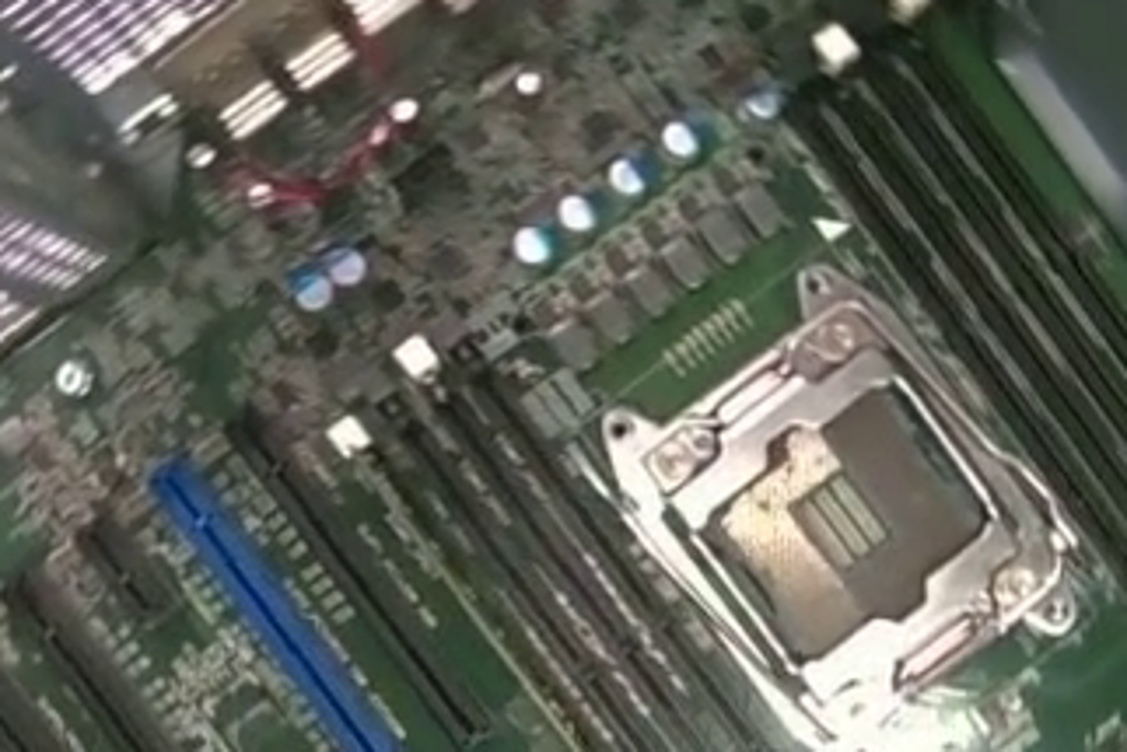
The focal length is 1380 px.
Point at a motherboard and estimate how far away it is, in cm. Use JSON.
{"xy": [680, 501], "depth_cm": 31.5}
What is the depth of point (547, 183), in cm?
32.0
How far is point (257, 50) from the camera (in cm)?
30.0
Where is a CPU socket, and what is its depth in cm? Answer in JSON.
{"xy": [834, 505], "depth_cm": 32.2}
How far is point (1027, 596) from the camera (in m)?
0.32
